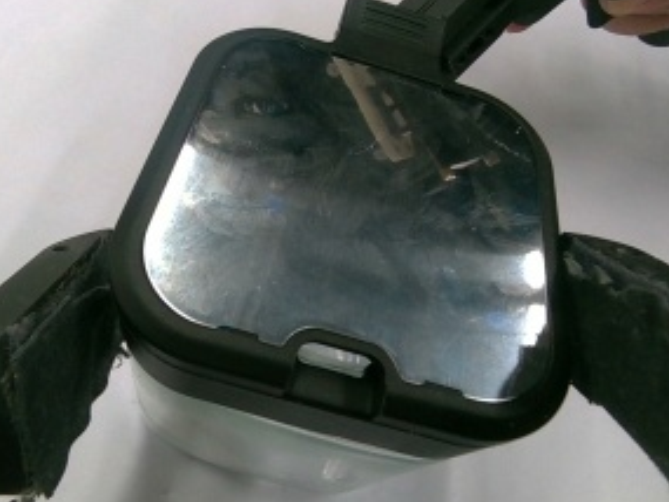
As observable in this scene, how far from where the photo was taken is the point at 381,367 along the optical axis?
7.7 cm

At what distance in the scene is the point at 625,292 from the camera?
7.8 cm

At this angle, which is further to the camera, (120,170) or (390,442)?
(120,170)

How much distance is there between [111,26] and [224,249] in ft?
0.622

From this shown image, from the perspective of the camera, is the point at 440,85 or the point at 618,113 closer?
the point at 440,85

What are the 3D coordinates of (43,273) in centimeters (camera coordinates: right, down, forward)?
(-4.5, 0.3, 7.5)

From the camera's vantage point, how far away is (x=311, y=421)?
0.081 metres

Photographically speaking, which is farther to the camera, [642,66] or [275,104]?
[642,66]

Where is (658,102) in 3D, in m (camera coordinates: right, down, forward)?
(0.176, -0.081, 0.295)

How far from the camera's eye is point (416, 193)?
96 mm

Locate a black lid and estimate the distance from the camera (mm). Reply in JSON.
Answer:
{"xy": [348, 219], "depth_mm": 89}

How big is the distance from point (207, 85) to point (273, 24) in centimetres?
18.1

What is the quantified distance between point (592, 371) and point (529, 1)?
0.106 metres

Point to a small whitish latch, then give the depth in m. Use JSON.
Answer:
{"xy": [332, 357], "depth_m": 0.077}

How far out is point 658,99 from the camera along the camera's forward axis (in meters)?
0.296

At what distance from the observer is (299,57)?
99 mm

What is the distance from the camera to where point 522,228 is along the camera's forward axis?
91 mm

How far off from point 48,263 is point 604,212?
0.229 m

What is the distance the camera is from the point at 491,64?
0.898ft
